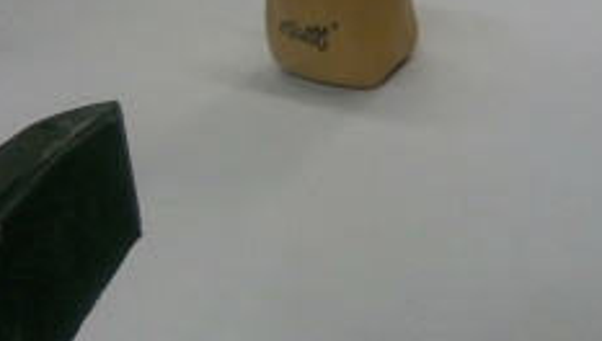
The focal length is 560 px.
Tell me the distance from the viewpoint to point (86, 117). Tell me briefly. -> Looks like 0.086 m.
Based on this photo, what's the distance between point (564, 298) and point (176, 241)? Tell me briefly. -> Just about 0.148 m.
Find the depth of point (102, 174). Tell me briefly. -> Depth: 0.086 m.
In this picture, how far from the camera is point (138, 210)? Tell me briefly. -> About 0.097 m from the camera.
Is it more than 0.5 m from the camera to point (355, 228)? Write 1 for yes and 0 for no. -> 0
